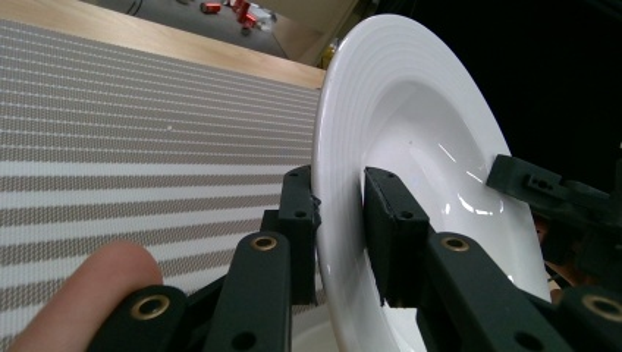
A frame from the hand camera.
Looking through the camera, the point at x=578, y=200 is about 19.5 centimetres away.
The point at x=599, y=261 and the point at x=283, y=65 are 42.0 centimetres apart.
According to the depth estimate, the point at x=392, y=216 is 7.8 centimetres from the camera.
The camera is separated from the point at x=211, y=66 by 37.0 centimetres.
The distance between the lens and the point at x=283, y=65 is 47.9 centimetres.
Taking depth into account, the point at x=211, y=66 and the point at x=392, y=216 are 35.0 centimetres apart.
